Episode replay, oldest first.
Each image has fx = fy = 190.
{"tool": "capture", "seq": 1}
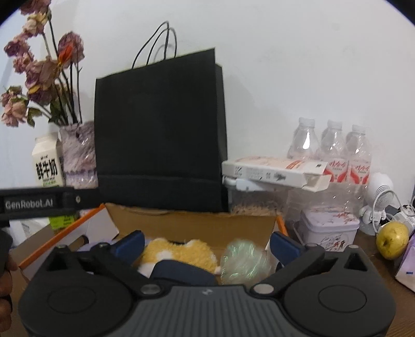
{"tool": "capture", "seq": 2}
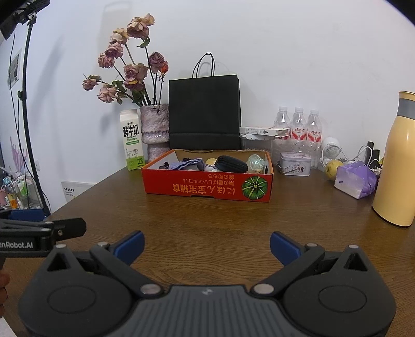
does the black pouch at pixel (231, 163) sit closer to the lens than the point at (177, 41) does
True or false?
true
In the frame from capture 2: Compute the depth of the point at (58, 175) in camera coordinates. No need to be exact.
around 43in
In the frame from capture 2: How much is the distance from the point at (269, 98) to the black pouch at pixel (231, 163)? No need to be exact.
around 16in
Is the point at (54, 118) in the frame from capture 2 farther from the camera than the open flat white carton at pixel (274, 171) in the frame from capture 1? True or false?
true
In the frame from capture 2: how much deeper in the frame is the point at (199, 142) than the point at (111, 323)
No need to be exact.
around 24in
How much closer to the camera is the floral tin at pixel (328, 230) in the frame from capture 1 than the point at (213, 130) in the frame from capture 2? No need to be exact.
15in
